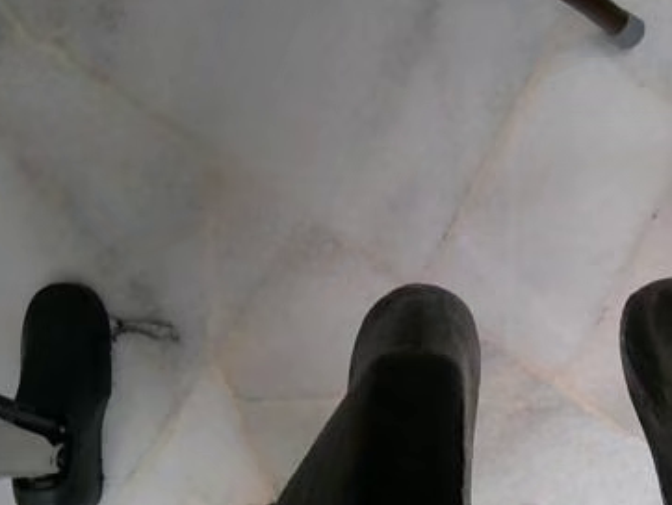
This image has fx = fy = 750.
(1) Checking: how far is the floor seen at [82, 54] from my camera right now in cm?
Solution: 67.3 cm.
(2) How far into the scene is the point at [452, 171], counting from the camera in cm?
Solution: 63.9 cm.
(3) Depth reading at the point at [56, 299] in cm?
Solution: 66.1 cm.
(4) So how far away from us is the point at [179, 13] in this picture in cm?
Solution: 66.6 cm.
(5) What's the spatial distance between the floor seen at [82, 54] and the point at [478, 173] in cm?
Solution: 34.8 cm.
